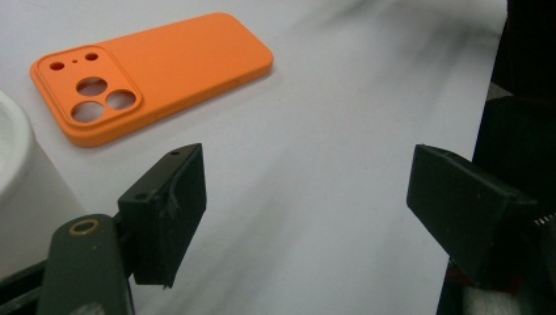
The span of the orange phone case along its longest direction is 15 cm.
Between the white tray and the orange phone case, the nearer to the camera turns out to be the white tray.
